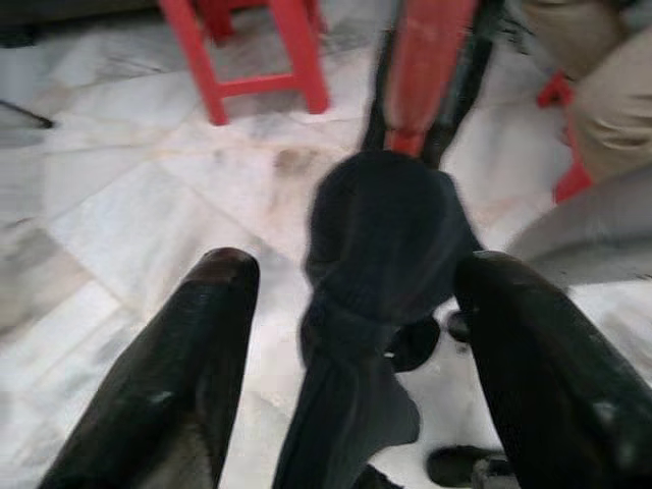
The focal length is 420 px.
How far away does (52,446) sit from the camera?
887mm

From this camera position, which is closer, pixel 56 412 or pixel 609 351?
pixel 609 351

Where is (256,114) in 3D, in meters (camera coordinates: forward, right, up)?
(1.114, -0.198, 0.352)

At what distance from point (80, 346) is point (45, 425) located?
0.175m

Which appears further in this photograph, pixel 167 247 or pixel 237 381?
pixel 167 247

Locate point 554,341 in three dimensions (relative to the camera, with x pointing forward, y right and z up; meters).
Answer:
(0.064, 0.035, -0.015)

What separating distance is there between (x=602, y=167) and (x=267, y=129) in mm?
773

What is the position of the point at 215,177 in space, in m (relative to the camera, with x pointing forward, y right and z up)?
(1.058, -0.293, 0.172)

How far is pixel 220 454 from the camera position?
72 mm

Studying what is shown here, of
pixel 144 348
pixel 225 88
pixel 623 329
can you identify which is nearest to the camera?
pixel 144 348

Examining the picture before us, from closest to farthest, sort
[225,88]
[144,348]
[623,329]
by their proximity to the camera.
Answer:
[144,348], [623,329], [225,88]

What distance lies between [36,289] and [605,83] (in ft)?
4.061

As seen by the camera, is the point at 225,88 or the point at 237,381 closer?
the point at 237,381

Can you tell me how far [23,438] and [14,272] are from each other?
0.404 metres

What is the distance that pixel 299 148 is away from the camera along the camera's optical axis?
106.0 cm

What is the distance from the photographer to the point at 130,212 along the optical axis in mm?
1056

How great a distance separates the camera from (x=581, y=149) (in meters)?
0.610

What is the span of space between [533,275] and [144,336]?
0.232 feet

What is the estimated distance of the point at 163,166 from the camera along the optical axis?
1092 mm

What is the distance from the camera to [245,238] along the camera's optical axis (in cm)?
98.7

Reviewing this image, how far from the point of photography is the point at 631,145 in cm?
55.4

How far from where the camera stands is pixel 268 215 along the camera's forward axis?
1.002m

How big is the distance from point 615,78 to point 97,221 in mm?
1116
